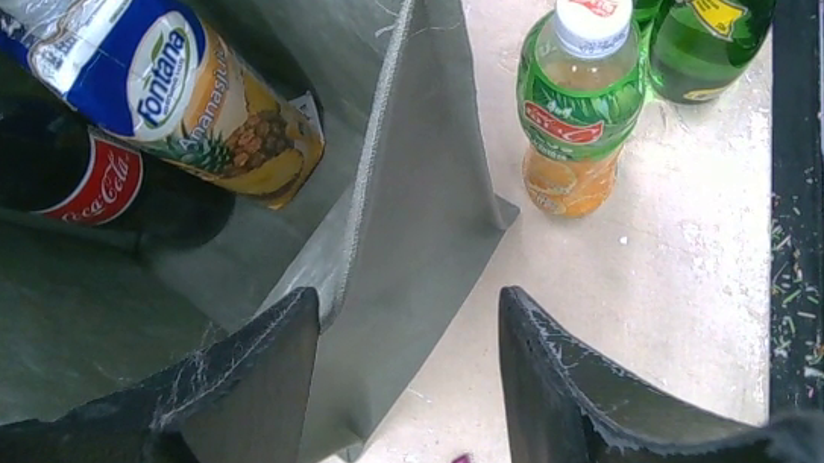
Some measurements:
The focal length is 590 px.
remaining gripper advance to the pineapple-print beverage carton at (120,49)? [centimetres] 14.5 centimetres.
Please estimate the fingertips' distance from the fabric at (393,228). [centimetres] My estimate: 10.8 centimetres.
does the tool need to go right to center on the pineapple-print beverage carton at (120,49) no
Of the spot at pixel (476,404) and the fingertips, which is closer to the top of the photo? The fingertips are nearer the top of the photo than the spot at pixel (476,404).
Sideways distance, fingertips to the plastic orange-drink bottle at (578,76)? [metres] Probably 0.068 metres to the right.
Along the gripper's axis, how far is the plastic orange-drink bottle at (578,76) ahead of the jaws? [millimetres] 125 millimetres.
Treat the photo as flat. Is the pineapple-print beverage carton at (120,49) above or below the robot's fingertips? In the photo, the pineapple-print beverage carton at (120,49) is above the robot's fingertips.
